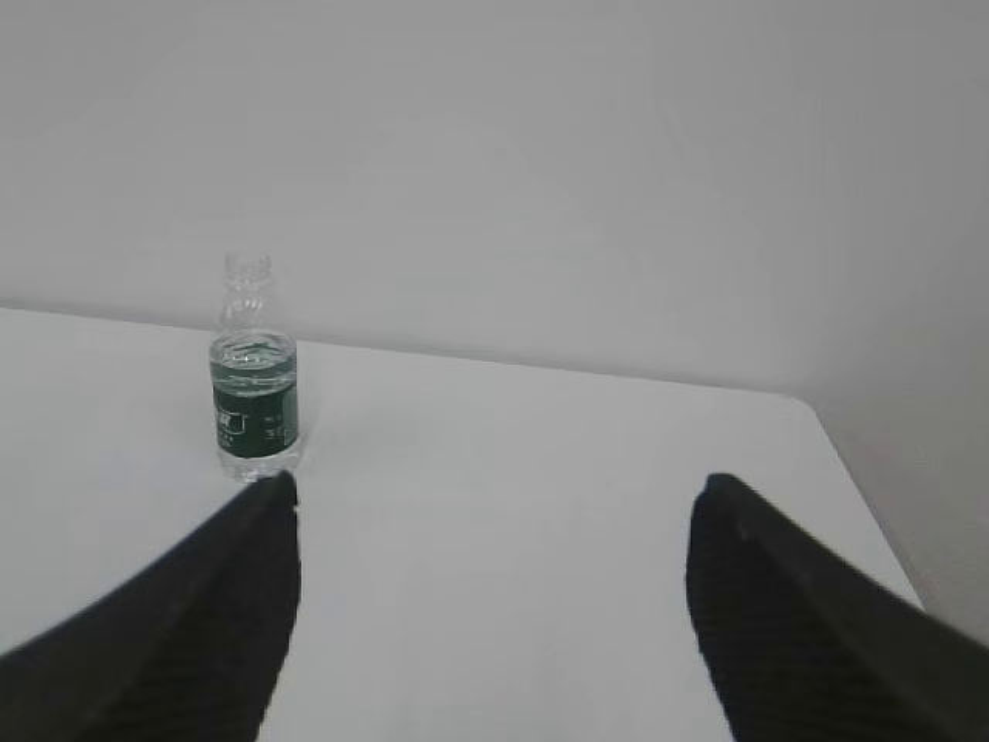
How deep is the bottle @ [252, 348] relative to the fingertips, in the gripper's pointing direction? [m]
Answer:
Around 0.385 meters to go.
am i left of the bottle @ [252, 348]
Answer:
no
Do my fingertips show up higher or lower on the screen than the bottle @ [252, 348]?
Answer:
In the image, the fingertips appear lower than the bottle @ [252, 348].
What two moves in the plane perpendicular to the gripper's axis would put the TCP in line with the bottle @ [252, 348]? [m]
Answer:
It's 0.159 meters left and 0.149 meters down.
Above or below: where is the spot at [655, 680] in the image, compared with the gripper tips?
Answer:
The spot at [655, 680] appears below the gripper tips in the image.
